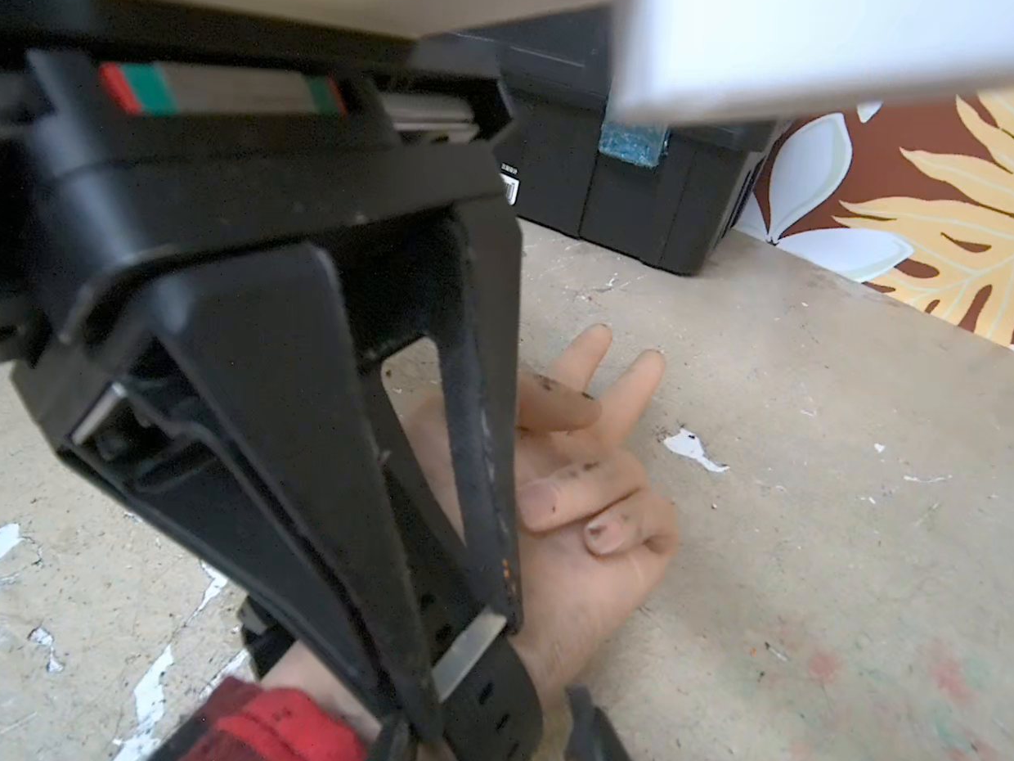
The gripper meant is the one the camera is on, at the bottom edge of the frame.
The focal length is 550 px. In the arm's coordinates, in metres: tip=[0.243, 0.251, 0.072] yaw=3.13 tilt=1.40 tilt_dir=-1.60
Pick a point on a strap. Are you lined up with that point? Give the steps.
Strap: pixel (504, 745)
Going straight down, the gripper lands at: (494, 741)
Offset right in the image ≈ 0.004 m
Offset up in the image ≈ 0.006 m
Image right, in the arm's axes = (cos(yaw), sin(yaw)) = (cos(3.13), sin(3.13)) = (-1.000, 0.012)
Image up, in the arm's axes = (-sin(yaw), cos(yaw)) = (-0.012, -1.000)
Move = offset right × image right + offset up × image up = 0.004 × (-1.000, 0.012) + 0.006 × (-0.012, -1.000) = (-0.004, -0.006) m
Target = tip + move = (0.243, 0.251) + (-0.004, -0.006) = (0.239, 0.245) m
Length of the move = √((-0.004)² + (-0.006)²) = 0.007 m
Lined up (within 0.02 m)? 0.007 < 0.02, so yes
